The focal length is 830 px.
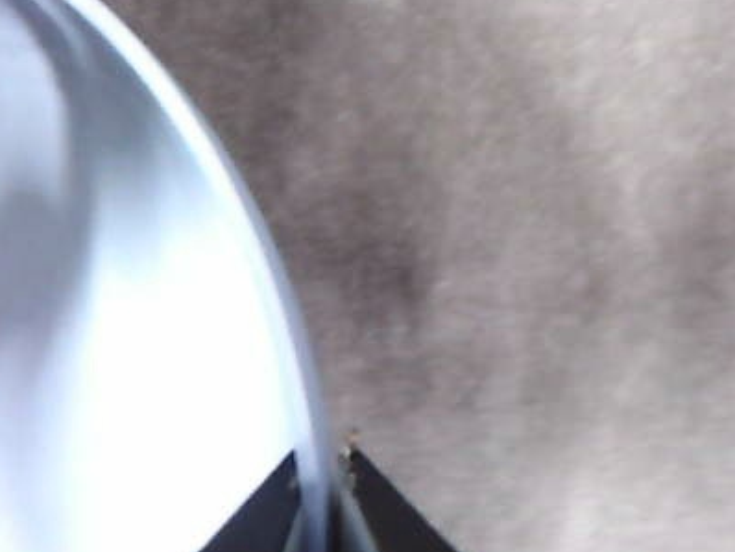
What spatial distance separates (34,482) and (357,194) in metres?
0.098

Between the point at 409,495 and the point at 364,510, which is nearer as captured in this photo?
the point at 364,510

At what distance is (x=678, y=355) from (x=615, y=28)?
0.069 m

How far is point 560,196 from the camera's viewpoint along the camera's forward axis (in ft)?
0.595

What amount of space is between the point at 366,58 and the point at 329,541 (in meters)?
0.126

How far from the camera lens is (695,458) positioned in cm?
16.9

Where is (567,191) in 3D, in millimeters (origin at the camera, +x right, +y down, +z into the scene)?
(43, -18, 181)

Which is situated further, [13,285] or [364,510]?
[13,285]

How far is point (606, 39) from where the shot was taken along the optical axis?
0.589 ft

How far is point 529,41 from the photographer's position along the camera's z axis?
186 mm

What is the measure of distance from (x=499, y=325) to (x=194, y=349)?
0.229 feet

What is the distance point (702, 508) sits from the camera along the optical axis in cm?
16.7

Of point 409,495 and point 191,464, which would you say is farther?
point 409,495

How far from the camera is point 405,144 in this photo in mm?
196

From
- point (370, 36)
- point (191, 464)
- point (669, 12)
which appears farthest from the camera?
point (370, 36)

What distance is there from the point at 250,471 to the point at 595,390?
0.250ft

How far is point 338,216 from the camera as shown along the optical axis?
7.97 inches

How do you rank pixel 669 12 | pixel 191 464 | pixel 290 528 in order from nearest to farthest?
pixel 290 528 → pixel 191 464 → pixel 669 12

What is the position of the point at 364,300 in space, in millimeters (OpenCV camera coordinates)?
(-1, 6, 199)

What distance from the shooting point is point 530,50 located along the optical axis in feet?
0.609

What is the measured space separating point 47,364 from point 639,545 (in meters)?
0.129

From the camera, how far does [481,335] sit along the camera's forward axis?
0.613 feet

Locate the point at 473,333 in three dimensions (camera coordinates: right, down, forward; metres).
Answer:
(0.024, 0.013, 0.188)
